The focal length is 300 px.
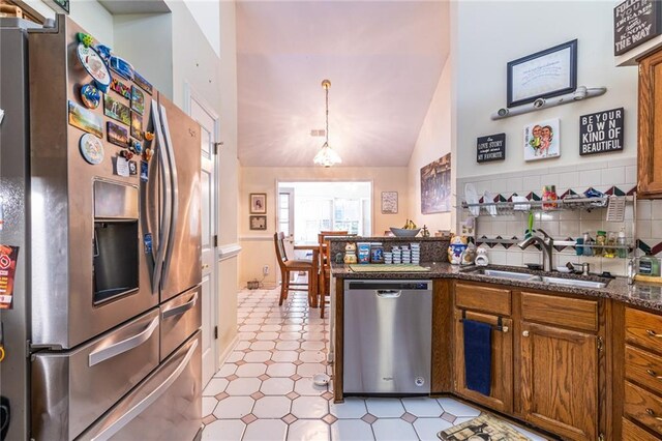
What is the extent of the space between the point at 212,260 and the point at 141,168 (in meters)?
1.39

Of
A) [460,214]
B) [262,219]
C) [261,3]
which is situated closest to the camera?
[460,214]

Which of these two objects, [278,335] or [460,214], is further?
[278,335]

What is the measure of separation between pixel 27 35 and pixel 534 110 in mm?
2611

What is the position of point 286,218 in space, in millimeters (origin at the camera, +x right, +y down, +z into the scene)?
(-876, -30, 5840)

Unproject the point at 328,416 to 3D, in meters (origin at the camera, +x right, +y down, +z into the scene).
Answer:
(-0.02, 1.20, 1.84)

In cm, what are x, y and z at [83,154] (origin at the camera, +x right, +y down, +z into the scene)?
(-69, -18, 83)

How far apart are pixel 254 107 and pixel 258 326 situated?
2993 mm

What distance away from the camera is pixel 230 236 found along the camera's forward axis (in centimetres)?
275

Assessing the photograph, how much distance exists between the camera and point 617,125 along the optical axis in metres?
1.79

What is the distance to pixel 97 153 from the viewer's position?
882 millimetres

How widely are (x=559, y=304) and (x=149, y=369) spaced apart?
6.36ft

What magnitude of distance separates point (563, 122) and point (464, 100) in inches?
28.4

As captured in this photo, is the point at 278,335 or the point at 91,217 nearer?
the point at 91,217

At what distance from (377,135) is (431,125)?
3.08 ft

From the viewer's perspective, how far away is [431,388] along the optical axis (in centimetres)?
200

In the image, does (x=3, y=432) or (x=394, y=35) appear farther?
(x=394, y=35)

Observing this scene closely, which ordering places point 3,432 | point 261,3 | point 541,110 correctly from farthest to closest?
point 261,3 > point 541,110 > point 3,432

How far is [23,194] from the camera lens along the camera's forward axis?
772 millimetres

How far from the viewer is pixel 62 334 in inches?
31.2

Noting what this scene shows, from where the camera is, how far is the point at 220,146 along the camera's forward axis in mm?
2564

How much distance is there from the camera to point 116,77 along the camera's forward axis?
96 cm

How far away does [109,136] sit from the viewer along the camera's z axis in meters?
0.93
